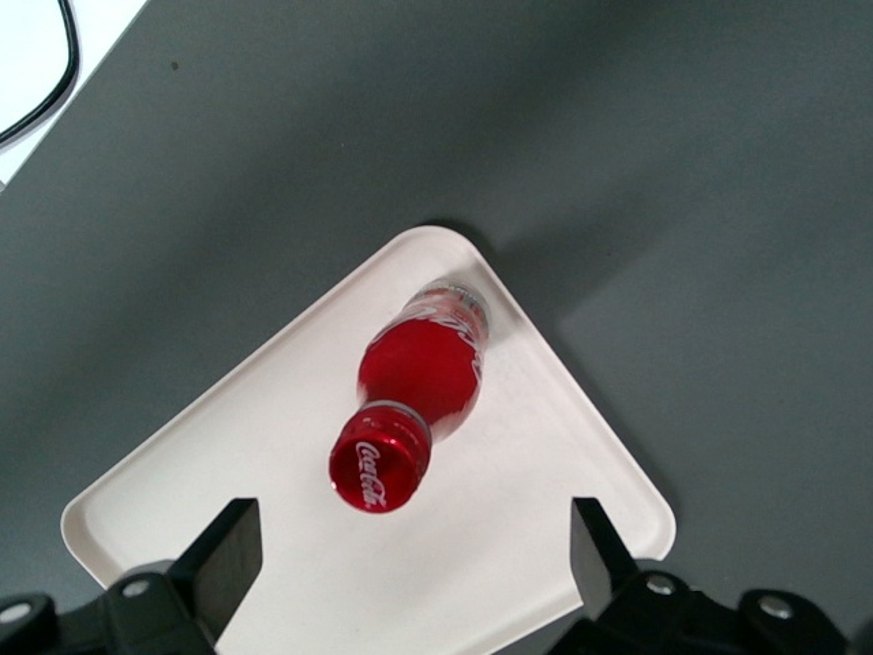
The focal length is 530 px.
In the real scene, the bottle at (419, 374) and the tray at (459, 572) are separated by 8.6 inches, point to point.
The width across the red cap works out to 1.1 inches.
The range from the camera to the red cap is 6.3 inches.
